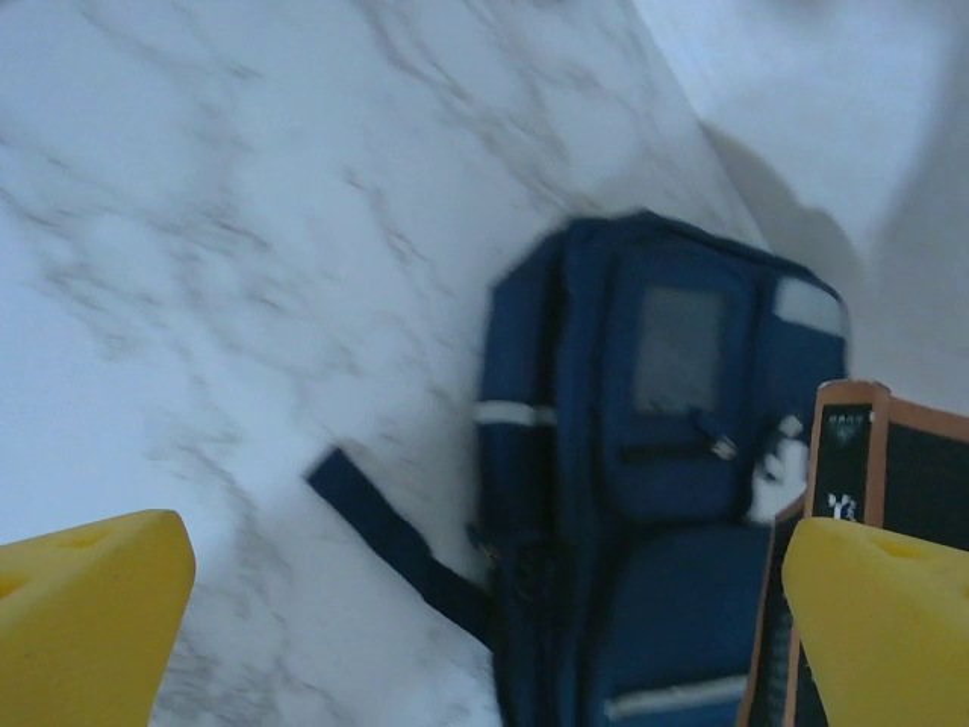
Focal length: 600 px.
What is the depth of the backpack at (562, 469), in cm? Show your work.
Actual size ≈ 30.2 cm
Edges: (495, 683), (643, 212)
Size in pixels = √((643 − 495)² + (683 − 212)²) = 494 px
Distance from the camera = focal length × actual size / size in pixels = 600 × 30.2 / 494 = 36.7 cm
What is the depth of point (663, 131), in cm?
51.6
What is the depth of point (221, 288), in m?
0.29
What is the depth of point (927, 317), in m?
0.56
